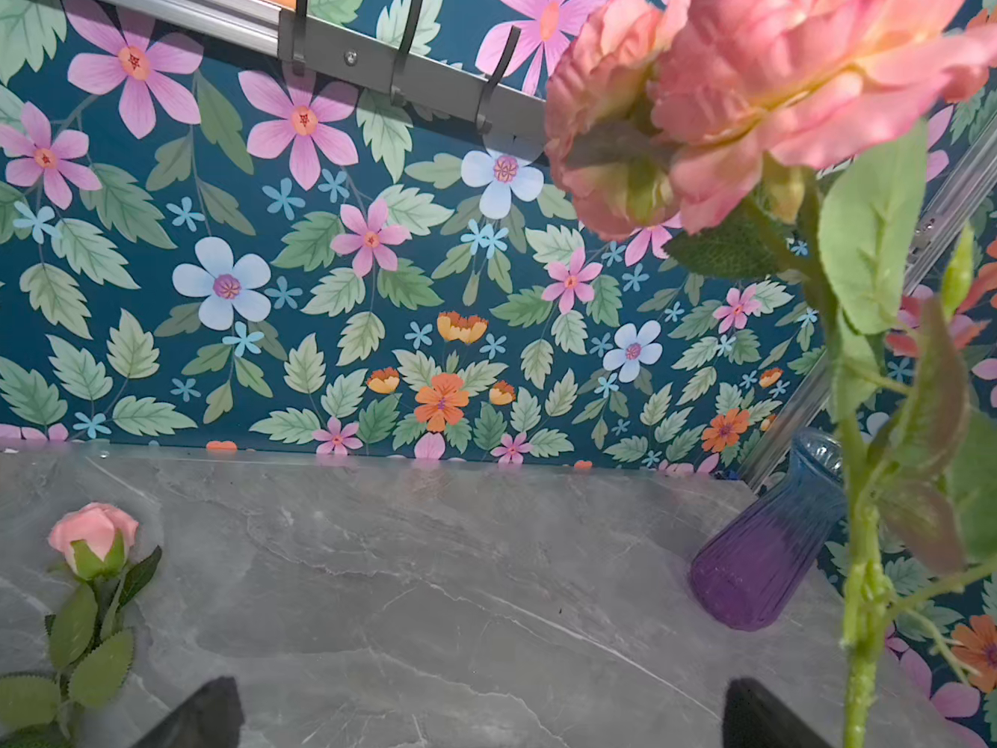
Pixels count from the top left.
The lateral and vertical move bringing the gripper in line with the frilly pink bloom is 65 millimeters right and 101 millimeters up.
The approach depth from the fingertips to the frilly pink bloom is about 74 millimeters.
